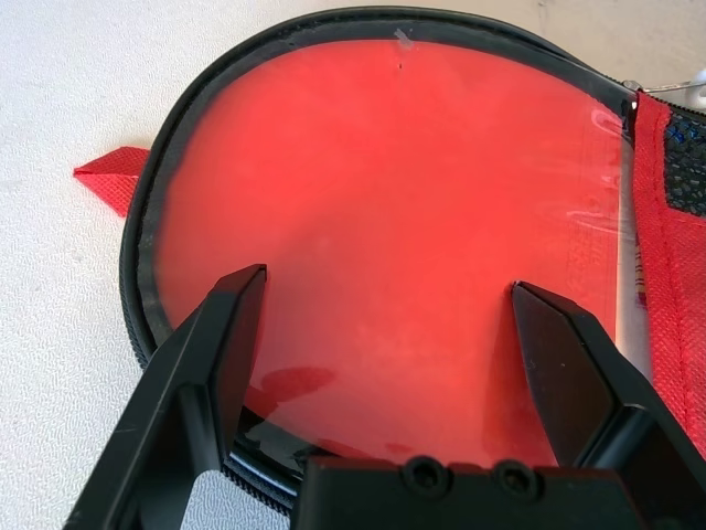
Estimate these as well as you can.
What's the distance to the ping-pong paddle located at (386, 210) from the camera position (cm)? 14.1
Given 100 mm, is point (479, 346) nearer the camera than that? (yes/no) no
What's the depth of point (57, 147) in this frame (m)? 0.158
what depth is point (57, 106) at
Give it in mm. 163
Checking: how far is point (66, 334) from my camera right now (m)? 0.137
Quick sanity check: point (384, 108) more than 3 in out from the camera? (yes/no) yes
